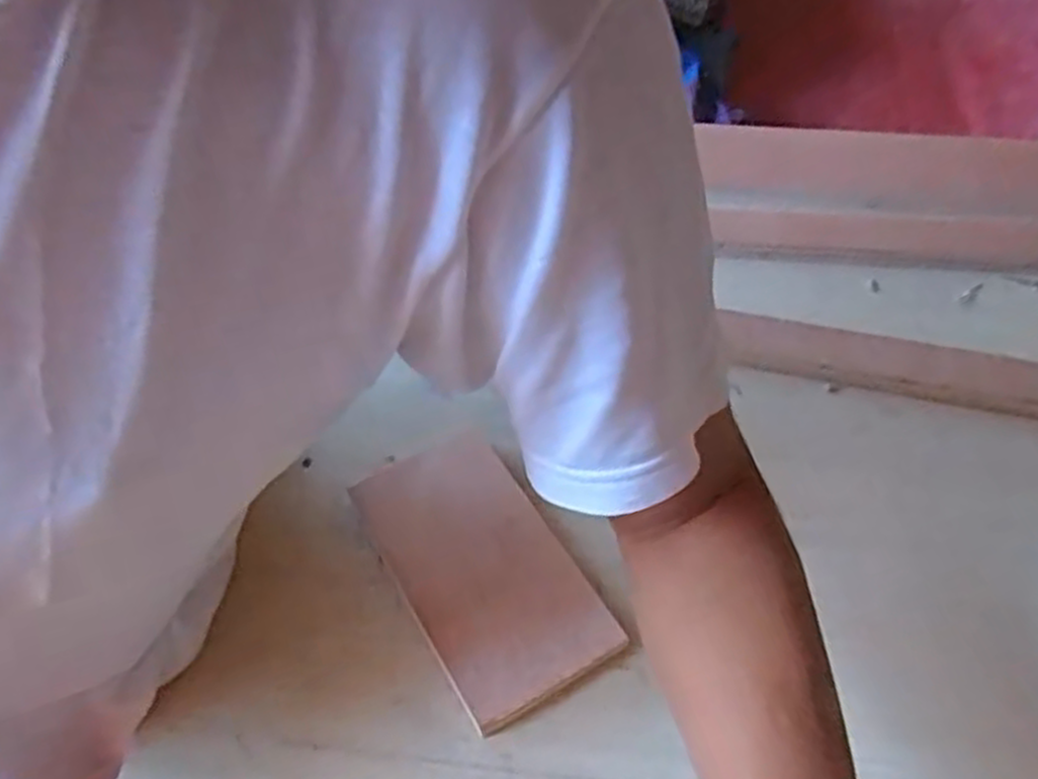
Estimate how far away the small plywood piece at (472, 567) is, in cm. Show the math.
Edges: (412, 455), (553, 696)
True span ≈ 17.8 cm
Apparent span = √((553 − 412)² + (696 − 455)²) = 279 px
Focal length ≈ 800 px
Distance from the camera = focal length × true span / apparent span = 800 × 17.8 / 279 = 51.0 cm
